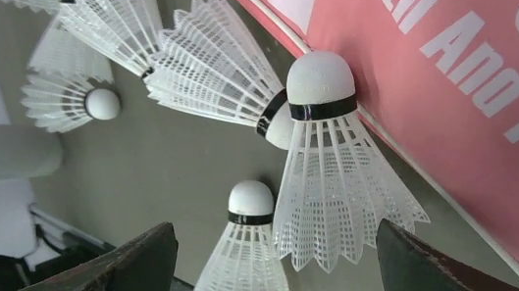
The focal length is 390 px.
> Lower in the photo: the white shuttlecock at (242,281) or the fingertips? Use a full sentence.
In the photo, the white shuttlecock at (242,281) appears lower than the fingertips.
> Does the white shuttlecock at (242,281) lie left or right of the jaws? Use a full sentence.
Horizontally, the white shuttlecock at (242,281) is offset from the gripper to the left.
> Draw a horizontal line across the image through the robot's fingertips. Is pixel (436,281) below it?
Yes.
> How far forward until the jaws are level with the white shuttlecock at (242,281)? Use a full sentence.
The white shuttlecock at (242,281) lies ahead of the gripper tips, along the gripper axis, by 1.5 centimetres.
